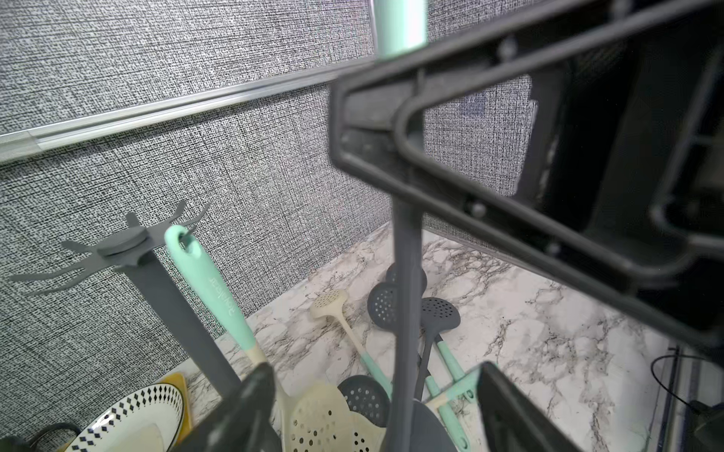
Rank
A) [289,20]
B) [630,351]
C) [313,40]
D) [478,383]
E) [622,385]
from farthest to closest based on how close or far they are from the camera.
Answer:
[313,40]
[289,20]
[630,351]
[622,385]
[478,383]

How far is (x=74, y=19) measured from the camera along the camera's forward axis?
1.227 ft

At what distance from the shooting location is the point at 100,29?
1.283 feet

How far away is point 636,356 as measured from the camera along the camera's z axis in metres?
0.42

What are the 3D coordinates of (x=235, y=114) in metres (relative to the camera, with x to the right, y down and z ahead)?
(-0.290, -0.234, 0.543)

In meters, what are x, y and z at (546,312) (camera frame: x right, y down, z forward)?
(0.359, 0.156, 0.516)

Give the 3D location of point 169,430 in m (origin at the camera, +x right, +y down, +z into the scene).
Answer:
(-0.357, 0.333, 0.448)

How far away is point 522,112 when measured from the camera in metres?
0.54

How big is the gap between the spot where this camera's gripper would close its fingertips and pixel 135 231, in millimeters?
177

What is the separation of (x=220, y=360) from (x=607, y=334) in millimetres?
617

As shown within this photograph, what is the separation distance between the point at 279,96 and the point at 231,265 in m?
0.40

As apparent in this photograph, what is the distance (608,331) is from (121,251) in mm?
686

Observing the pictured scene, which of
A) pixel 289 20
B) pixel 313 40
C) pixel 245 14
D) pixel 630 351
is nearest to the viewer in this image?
pixel 630 351

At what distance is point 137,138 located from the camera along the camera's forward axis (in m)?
0.46

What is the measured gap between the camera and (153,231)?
17.2cm

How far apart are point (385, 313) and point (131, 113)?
574mm

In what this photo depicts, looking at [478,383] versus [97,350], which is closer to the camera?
[478,383]

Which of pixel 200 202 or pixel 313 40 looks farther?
pixel 313 40

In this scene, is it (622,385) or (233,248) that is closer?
(622,385)

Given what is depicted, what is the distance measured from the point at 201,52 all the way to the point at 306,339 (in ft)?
1.89

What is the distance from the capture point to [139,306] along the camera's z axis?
0.53 m

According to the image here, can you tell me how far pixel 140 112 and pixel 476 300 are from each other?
0.72 meters

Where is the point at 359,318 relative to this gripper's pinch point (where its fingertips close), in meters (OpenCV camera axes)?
(-0.023, 0.141, 0.488)

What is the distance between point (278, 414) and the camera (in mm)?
369

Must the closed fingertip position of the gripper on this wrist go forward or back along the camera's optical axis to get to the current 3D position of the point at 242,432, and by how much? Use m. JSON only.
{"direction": "back", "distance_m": 0.021}

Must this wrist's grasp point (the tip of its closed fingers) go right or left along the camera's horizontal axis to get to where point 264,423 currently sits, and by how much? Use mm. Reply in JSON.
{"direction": "left", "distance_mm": 36}

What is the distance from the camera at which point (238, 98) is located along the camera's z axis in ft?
1.68
